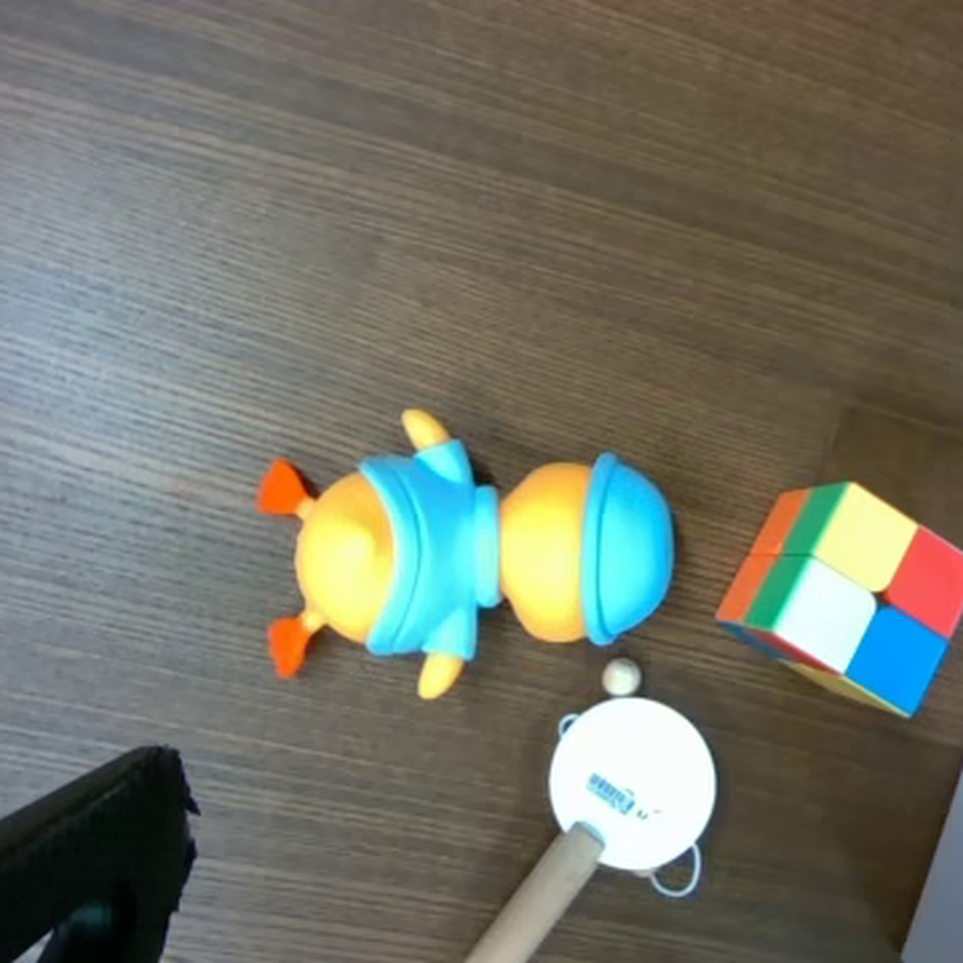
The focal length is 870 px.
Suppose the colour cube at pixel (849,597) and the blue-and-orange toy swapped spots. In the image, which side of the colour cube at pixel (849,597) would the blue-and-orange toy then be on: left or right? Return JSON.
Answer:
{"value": "right"}
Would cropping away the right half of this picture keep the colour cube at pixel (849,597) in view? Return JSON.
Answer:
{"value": "no"}
